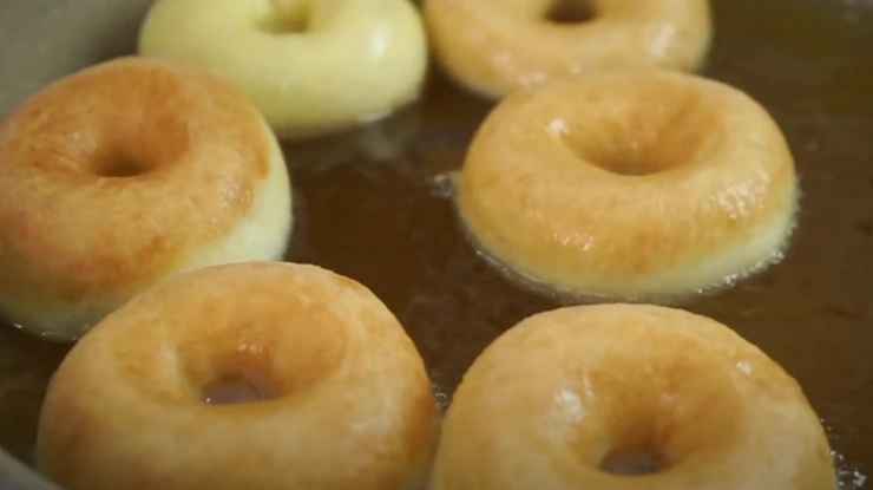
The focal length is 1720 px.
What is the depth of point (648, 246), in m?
0.435
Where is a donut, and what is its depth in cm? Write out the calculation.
Position in the image: (630, 187)
Edges: (458, 187), (798, 187)
Size in the image = 798 - 458 = 340 px
Actual size: about 8.9 cm
Depth = focal length * actual size / size in the image = 1720 * 8.9 / 340 = 45.0 cm
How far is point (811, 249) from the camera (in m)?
0.461
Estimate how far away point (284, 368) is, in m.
0.392
